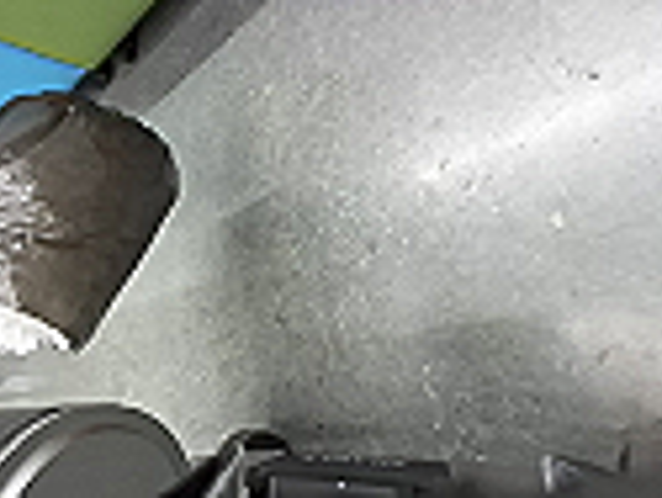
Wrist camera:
Q: In terms of distance from the camera, by what margin does point (267,241) exceed point (622,150)?
A: 329 mm.
Q: Give the range difference of point (129,394) relative to point (548,219).
A: 543 mm.
Q: How far from the camera would you say point (495,219) is?
A: 637 mm.
Q: What's the distance to point (511,241) from the camera position?
A: 623 mm.
Q: I want to know how far point (34,256) is from the camera.
A: 566 mm.
Q: how far point (495,219) from point (129,394)
A: 943 mm.
